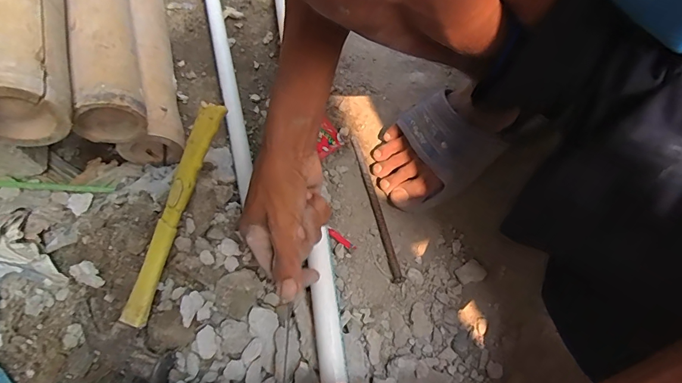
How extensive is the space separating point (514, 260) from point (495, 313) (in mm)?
64

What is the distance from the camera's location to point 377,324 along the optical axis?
427 mm

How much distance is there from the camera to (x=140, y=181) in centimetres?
45.2

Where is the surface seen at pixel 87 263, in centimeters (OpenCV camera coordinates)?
(-26.6, 7.6, 41.4)

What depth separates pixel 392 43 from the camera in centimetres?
26.6

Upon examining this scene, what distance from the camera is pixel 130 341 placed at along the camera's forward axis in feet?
1.241

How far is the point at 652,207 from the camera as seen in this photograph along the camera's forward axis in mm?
294

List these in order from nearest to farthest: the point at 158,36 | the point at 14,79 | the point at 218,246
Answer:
1. the point at 14,79
2. the point at 218,246
3. the point at 158,36

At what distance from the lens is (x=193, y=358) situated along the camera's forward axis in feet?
1.268

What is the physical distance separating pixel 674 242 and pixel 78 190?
1.834 ft

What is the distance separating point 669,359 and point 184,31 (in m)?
0.660

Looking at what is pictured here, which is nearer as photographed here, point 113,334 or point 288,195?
point 288,195

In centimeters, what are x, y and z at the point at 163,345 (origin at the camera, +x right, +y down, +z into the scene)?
(-17.6, 15.3, 39.2)

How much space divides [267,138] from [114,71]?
172 mm

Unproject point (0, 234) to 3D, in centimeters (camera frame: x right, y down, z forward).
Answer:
(-33.5, 4.3, 38.8)

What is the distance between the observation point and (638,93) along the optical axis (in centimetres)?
28.7

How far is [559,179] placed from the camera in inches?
13.38

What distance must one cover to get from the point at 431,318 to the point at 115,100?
1.269 feet

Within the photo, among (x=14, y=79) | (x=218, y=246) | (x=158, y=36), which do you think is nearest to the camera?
(x=14, y=79)

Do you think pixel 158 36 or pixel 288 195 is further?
pixel 158 36

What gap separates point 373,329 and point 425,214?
0.500 ft

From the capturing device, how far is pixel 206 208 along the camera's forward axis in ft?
1.358

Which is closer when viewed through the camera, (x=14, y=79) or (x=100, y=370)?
(x=14, y=79)
